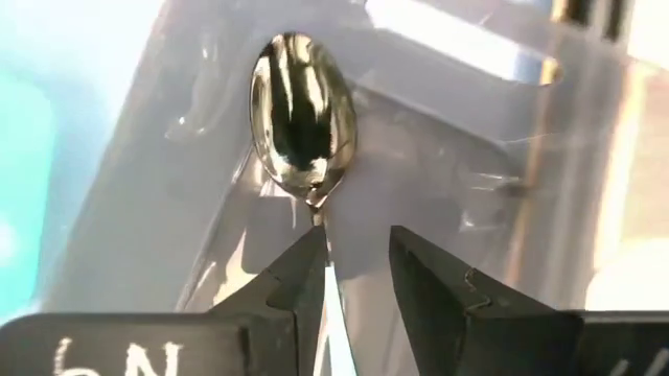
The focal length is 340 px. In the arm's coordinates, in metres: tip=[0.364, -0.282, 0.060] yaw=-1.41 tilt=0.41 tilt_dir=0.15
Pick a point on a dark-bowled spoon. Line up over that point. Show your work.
Dark-bowled spoon: at (303, 115)
Spot straight below the gripper: (354, 230)
Offset right in the picture ≈ -0.021 m
Offset up in the picture ≈ 0.047 m
Picture right, in the arm's axes = (cos(yaw), sin(yaw)) = (cos(-1.41), sin(-1.41)) = (0.160, -0.987)
Picture up, in the arm's axes = (-sin(yaw), cos(yaw)) = (0.987, 0.160)
Move = offset right · picture right + offset up · picture up = -0.021 · (0.160, -0.987) + 0.047 · (0.987, 0.160) = (0.043, 0.028) m
New position = tip + move = (0.364, -0.282) + (0.043, 0.028) = (0.407, -0.254) m
Distance to move = √(0.043² + 0.028²) = 0.051 m
Lined up before moving (within 0.02 m)? 0.051 ≥ 0.02, so no
